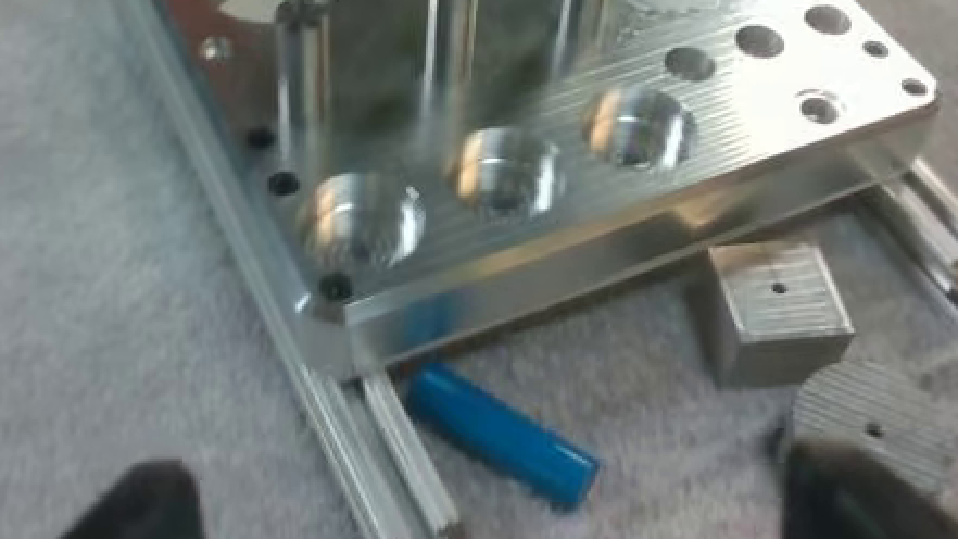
1. After rotating this photo by 360 degrees, is the blue cylinder seen at <455, 407> to the right or left of the round ribbed disc seen at <859, 403>?
left
2. Suppose the round ribbed disc seen at <859, 403> is moved to where the blue cylinder seen at <455, 407> now sits. Which way does it go in the image, right or left?
left
